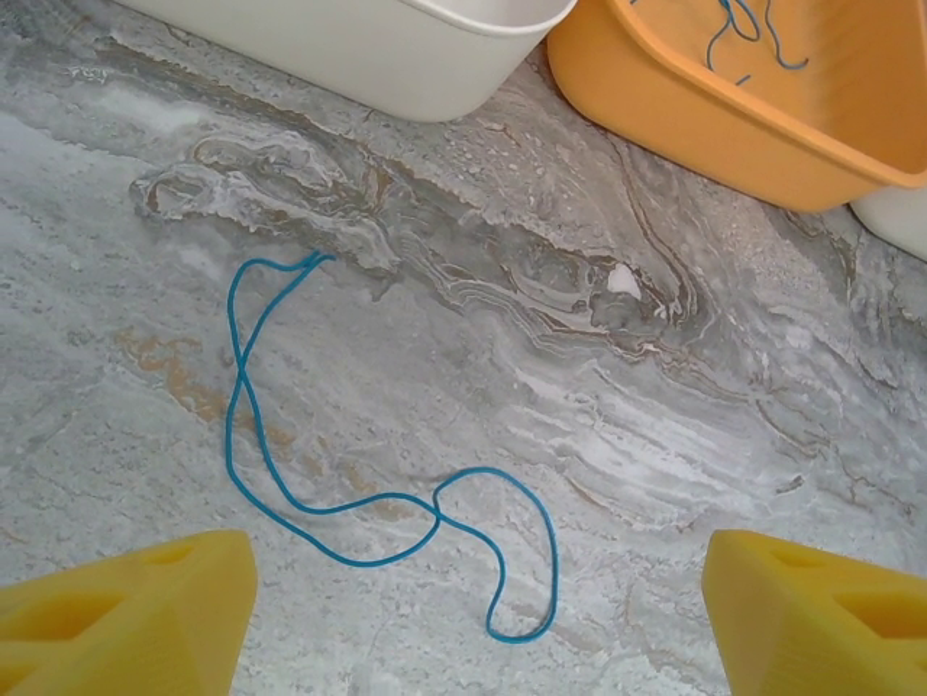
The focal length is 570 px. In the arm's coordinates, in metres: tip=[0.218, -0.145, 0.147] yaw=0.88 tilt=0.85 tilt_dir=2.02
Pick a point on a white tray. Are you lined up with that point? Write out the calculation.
White tray: at (413, 58)
Where the gripper would land if lowered straight down: (323, 541)
Gap right in the image ≈ 0.008 m
Gap up in the image ≈ 0.175 m
Image right, in the arm's axes = (cos(yaw), sin(yaw)) = (cos(0.88), sin(0.88)) = (0.637, 0.771)
Image up, in the arm's axes = (-sin(yaw), cos(yaw)) = (-0.771, 0.637)
Move = gap right × image right + gap up × image up = 0.008 × (0.637, 0.771) + 0.175 × (-0.771, 0.637) = (-0.130, 0.118) m
Goal = tip + move = (0.218, -0.145) + (-0.130, 0.118) = (0.088, -0.027) m
Length of the move = √((-0.130)² + 0.118²) = 0.176 m
Lined up (within 0.02 m)? 0.176 ≥ 0.02, so no
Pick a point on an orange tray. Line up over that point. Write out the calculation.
Orange tray: at (808, 138)
Where the gripper would land if lowered straight down: (323, 541)
Gap right in the image ≈ 0.202 m
Gap up in the image ≈ 0.185 m
Image right, in the arm's axes = (cos(yaw), sin(yaw)) = (cos(0.88), sin(0.88)) = (0.637, 0.771)
Image up, in the arm's axes = (-sin(yaw), cos(yaw)) = (-0.771, 0.637)
Move = gap right × image right + gap up × image up = 0.202 × (0.637, 0.771) + 0.185 × (-0.771, 0.637) = (-0.014, 0.274) m
Goal = tip + move = (0.218, -0.145) + (-0.014, 0.274) = (0.204, 0.129) m
Length of the move = √((-0.014)² + 0.274²) = 0.274 m
Lined up to begin with (within 0.02 m)? 0.274 ≥ 0.02, so no
